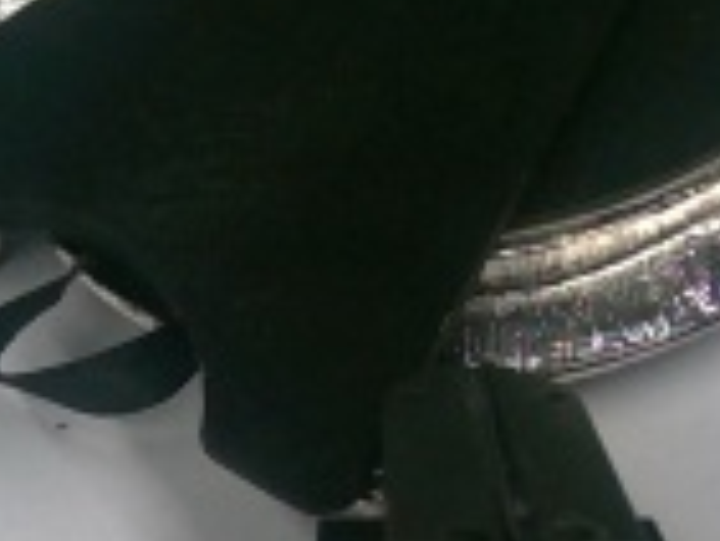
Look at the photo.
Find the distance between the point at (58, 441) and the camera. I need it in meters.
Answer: That's 0.116 m.
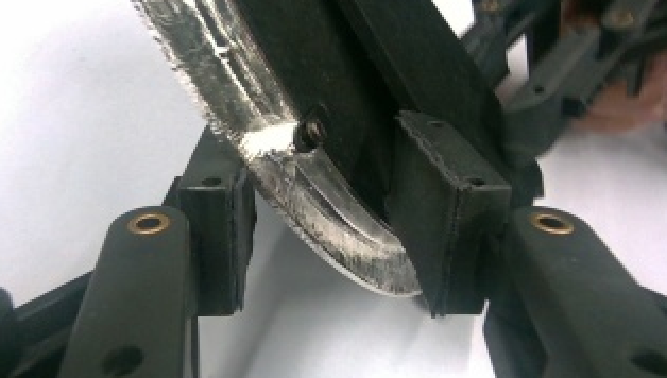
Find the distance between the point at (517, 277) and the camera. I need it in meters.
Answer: That's 0.070 m.
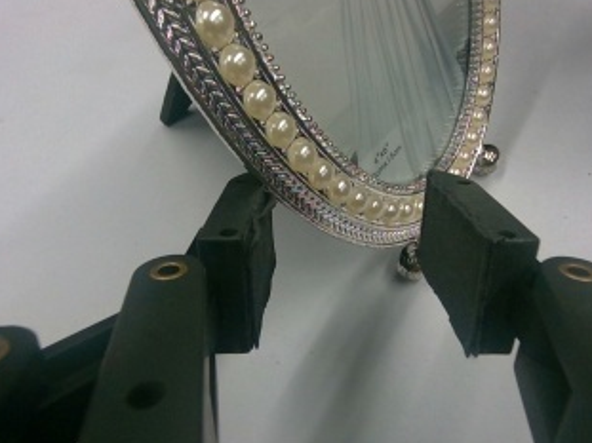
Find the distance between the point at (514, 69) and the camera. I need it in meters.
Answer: That's 0.198 m.
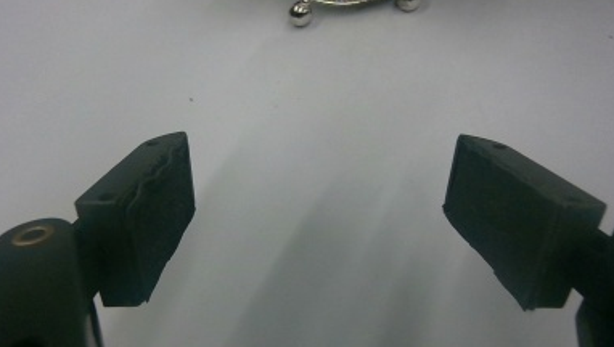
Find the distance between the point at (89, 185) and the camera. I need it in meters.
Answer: That's 0.158 m.
